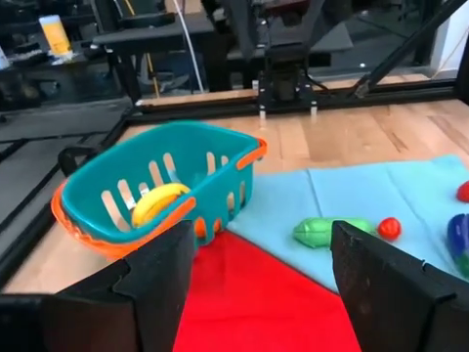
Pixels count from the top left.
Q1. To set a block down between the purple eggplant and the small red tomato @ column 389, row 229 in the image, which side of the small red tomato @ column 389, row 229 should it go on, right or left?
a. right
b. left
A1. a

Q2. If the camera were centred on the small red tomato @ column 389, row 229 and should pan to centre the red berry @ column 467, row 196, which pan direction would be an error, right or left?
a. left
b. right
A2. a

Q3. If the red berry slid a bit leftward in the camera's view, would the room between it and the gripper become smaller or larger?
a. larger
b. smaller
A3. b

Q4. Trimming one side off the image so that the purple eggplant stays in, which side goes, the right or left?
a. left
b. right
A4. a

